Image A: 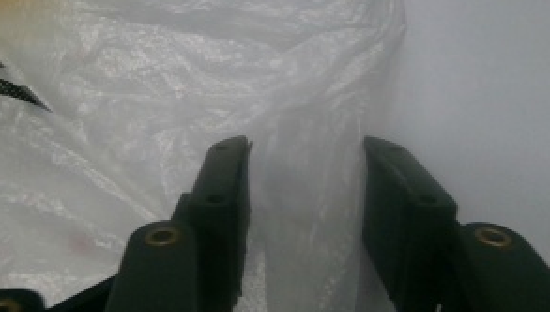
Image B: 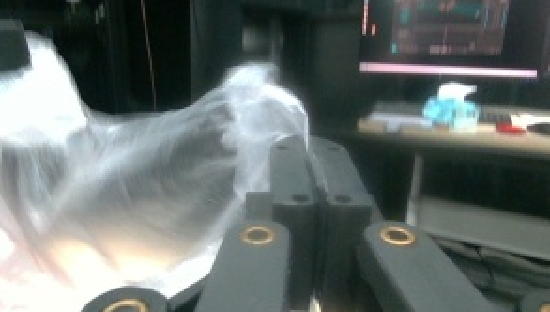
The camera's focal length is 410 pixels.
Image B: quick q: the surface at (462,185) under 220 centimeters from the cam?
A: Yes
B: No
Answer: A
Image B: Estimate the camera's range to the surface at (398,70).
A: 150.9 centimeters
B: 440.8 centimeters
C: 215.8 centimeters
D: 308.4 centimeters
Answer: A
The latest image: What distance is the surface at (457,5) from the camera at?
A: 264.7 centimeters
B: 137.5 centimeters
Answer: B
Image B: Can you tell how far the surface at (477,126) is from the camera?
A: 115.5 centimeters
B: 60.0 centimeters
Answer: A
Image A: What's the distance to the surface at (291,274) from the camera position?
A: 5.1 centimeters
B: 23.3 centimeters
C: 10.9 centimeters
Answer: C
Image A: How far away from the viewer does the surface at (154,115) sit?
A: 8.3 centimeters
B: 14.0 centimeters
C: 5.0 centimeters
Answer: B
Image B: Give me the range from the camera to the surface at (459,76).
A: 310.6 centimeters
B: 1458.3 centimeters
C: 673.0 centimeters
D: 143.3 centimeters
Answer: D
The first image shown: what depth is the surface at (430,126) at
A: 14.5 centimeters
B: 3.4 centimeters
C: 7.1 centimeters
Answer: A
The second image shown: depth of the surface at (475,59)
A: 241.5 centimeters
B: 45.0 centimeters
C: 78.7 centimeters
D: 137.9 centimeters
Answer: D
